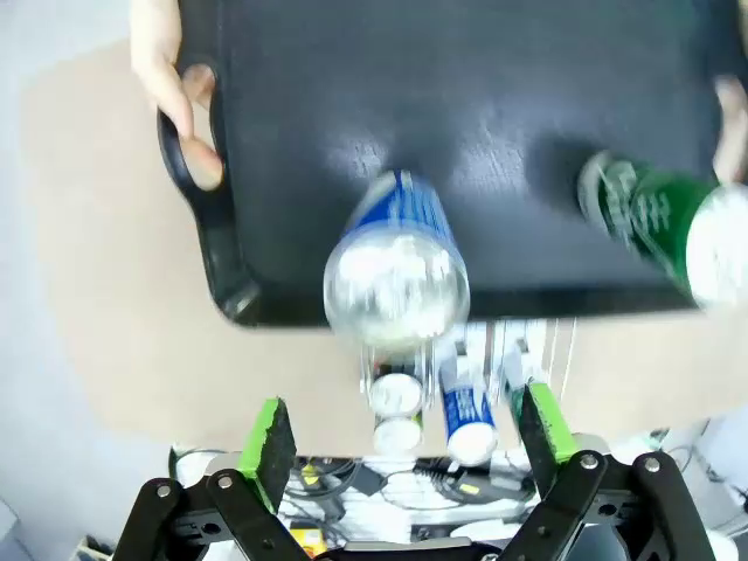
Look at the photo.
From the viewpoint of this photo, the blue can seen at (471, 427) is 386 mm away.
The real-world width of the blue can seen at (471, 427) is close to 47 mm.
